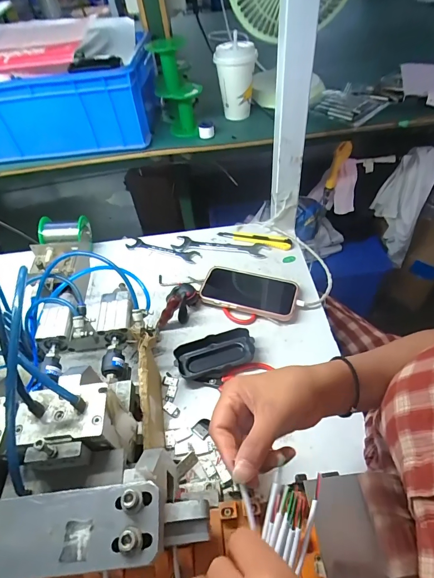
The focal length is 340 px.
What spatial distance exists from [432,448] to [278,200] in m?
0.45

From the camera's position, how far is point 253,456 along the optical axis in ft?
0.81

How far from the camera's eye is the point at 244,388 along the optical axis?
0.29 metres

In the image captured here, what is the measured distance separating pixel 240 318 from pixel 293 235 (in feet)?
0.69

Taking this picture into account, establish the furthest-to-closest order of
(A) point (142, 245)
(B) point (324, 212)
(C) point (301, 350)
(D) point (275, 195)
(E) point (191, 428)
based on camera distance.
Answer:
(B) point (324, 212), (A) point (142, 245), (D) point (275, 195), (C) point (301, 350), (E) point (191, 428)

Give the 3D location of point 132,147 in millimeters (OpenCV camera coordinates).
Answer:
(-149, -251, 602)

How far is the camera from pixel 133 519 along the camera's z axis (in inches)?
7.72

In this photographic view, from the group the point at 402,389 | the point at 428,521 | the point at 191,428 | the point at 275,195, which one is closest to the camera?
the point at 428,521

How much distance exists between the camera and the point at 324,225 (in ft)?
3.37

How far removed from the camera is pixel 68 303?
1.449 ft

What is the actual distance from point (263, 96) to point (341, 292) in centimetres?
64.5

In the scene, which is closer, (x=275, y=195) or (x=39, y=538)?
(x=39, y=538)

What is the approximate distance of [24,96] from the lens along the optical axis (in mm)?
551

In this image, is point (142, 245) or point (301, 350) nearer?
point (301, 350)

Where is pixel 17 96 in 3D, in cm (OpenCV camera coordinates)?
(-32.4, -31.2, 55.3)

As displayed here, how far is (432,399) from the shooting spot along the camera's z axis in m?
0.24

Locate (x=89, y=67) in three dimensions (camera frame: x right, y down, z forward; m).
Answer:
(-0.198, -0.345, 0.531)

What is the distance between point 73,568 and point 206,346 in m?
0.32

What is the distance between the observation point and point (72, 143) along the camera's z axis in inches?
23.64

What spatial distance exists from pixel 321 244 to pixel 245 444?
2.825 feet

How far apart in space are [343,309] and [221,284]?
0.26m

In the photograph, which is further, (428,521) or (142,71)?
(142,71)

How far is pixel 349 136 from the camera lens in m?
0.63
